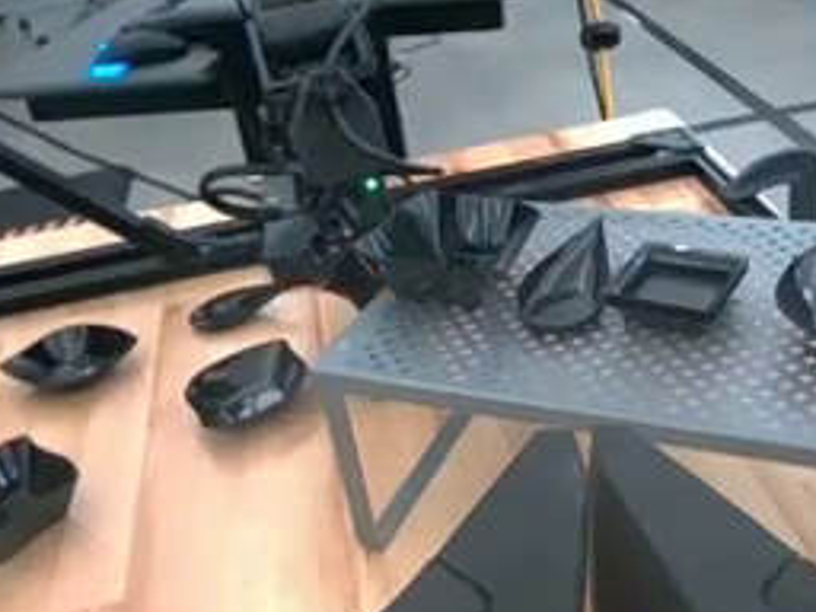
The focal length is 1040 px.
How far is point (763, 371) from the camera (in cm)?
50.9
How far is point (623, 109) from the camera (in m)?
3.419
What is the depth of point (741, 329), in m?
0.538
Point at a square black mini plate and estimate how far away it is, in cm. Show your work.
Pixel: (677, 282)
Edge pixels: (612, 278), (732, 296)
Span in pixels = sqrt((732 - 612)**2 + (296 - 278)**2) = 121 px
Real span ~ 6.7 cm
Depth = focal length * real span / span in pixels = 1040 * 6.7 / 121 = 57.6 cm
